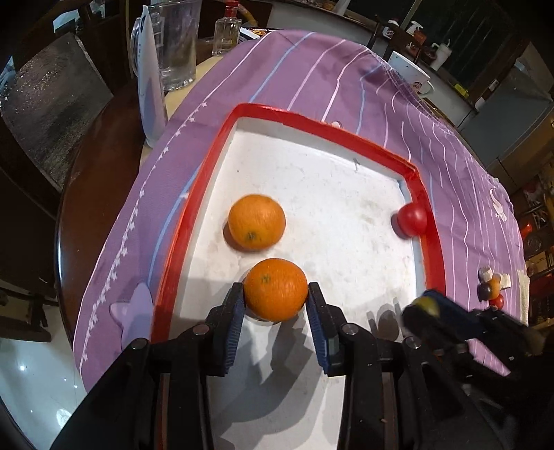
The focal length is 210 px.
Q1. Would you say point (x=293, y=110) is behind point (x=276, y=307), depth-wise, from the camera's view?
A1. Yes

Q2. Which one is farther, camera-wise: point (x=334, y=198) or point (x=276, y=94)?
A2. Point (x=276, y=94) sits farther back.

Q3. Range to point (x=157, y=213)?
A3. About 14.4 centimetres.

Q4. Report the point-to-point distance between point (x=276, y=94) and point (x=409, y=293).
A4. Best guess: 25.3 centimetres.

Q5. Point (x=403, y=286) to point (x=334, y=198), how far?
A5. I'd say 10.1 centimetres.

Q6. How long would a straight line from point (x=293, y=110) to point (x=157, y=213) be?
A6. My estimate is 18.1 centimetres.

